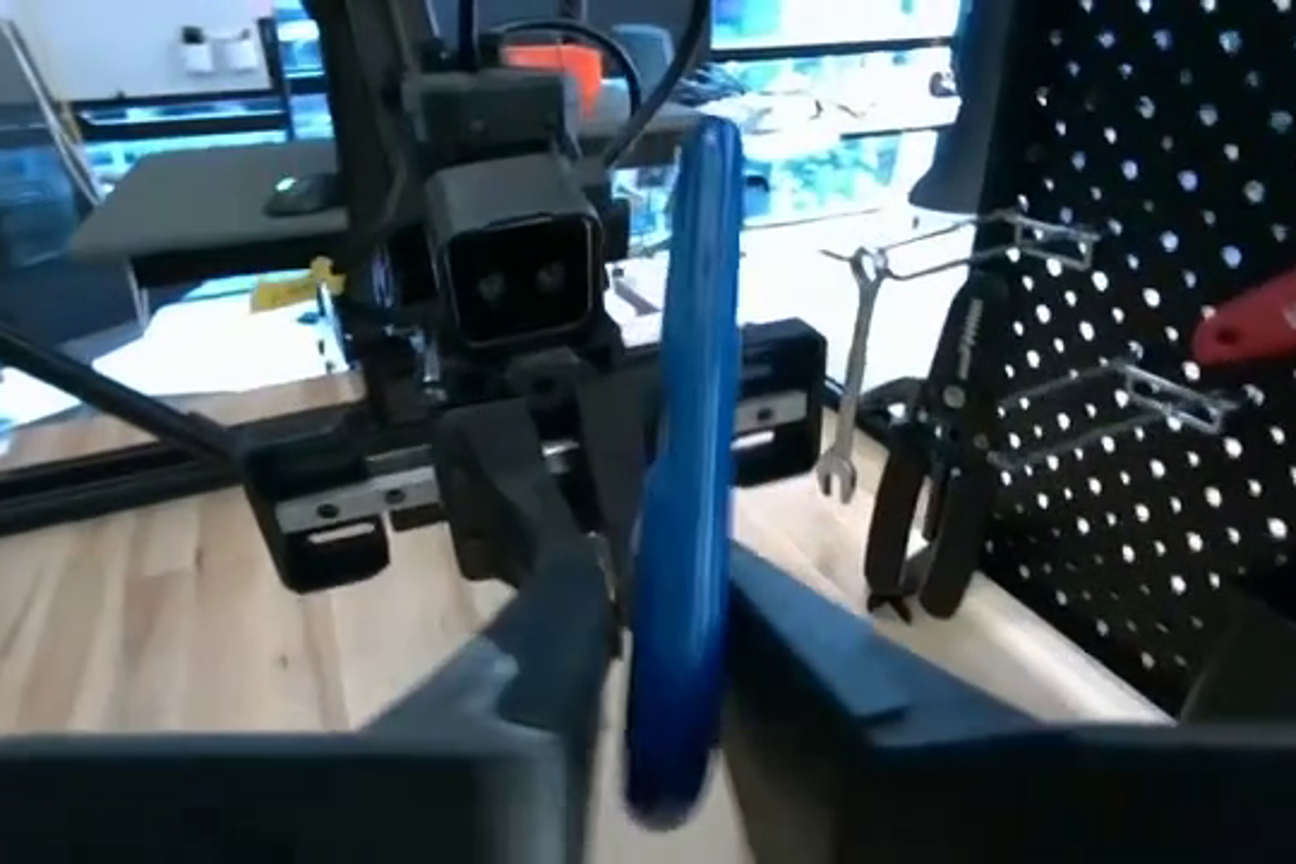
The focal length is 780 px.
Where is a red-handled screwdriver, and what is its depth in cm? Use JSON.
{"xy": [1273, 322], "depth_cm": 26.8}
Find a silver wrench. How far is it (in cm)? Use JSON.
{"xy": [867, 262], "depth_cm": 37.5}
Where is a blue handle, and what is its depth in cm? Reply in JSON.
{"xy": [687, 505], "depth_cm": 8.0}
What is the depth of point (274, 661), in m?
0.461
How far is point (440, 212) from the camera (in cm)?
22.3
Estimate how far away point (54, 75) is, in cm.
228.3
